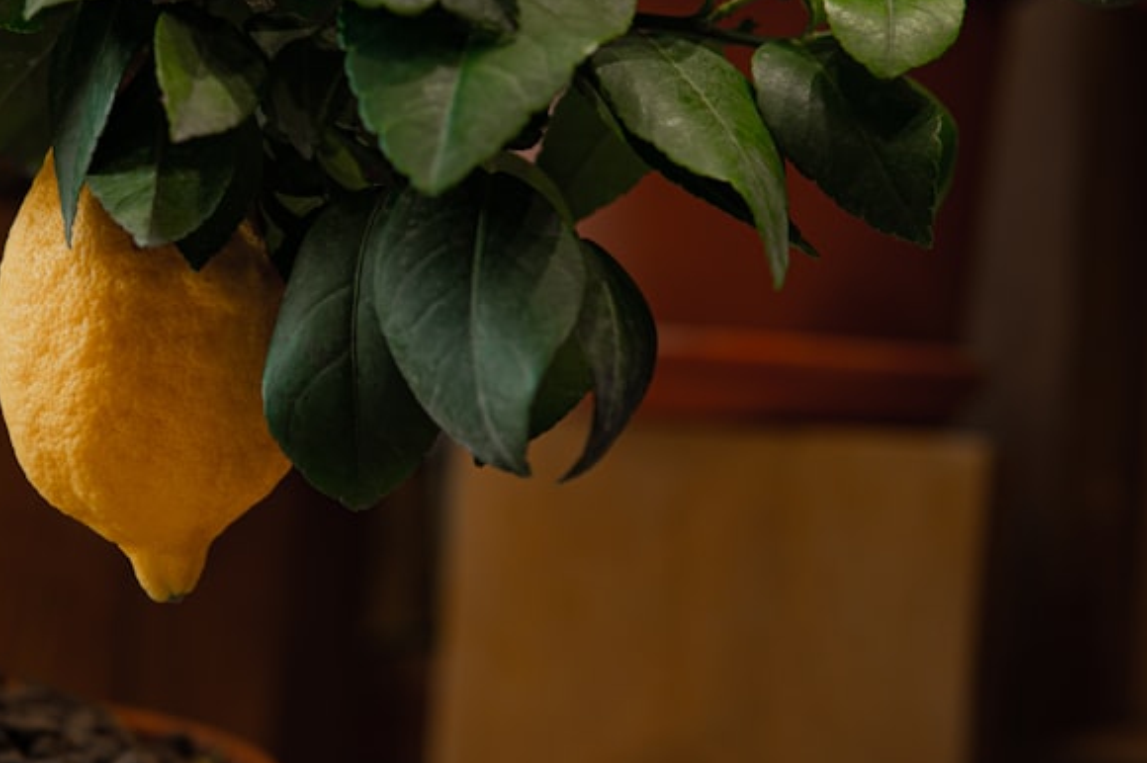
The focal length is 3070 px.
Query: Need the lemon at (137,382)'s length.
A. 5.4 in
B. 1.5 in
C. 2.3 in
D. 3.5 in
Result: D. 3.5 in
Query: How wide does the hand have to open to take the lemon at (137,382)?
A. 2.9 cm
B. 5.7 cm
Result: B. 5.7 cm
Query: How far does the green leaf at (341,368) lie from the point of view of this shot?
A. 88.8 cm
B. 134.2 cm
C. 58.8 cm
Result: C. 58.8 cm
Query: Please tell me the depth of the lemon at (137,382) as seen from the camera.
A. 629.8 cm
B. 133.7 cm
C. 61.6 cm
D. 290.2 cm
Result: C. 61.6 cm
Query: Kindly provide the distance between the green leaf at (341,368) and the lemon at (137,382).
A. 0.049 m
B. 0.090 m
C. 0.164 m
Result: A. 0.049 m
